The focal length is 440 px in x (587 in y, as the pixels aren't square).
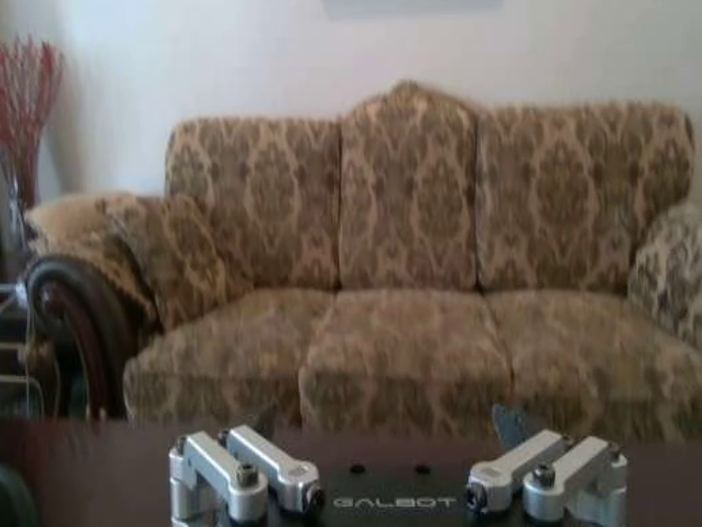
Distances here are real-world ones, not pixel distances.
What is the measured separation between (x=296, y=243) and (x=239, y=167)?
0.336 m

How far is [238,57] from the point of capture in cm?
208.0

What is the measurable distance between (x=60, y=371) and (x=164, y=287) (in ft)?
1.365

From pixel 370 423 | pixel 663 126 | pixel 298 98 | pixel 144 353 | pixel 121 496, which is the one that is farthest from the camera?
pixel 298 98

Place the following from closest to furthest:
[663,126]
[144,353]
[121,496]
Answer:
[121,496]
[144,353]
[663,126]

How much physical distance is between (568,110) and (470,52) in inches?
18.83

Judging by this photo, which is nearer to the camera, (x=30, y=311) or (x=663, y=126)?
(x=30, y=311)

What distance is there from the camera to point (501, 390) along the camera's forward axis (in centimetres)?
112.2

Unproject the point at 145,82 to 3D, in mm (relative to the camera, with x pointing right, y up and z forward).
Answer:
(-997, 661, 2160)

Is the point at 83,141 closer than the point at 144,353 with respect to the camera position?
No

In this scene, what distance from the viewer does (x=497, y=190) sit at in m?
1.672

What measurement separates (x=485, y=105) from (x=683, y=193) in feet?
2.593

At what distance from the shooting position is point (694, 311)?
1.220 m

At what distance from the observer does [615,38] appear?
1834 millimetres

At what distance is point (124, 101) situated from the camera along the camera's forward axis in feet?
7.194

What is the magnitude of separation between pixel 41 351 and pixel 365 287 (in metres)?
1.107

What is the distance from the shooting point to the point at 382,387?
1.158m

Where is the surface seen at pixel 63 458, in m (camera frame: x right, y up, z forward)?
(-0.522, -0.265, 0.799)

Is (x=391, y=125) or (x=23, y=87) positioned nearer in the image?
(x=391, y=125)

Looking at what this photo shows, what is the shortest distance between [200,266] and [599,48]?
68.73 inches

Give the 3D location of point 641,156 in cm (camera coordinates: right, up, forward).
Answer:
(105.3, 28.9, 158.2)

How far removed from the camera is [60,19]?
217.1cm

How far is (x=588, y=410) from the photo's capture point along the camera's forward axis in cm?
108.5
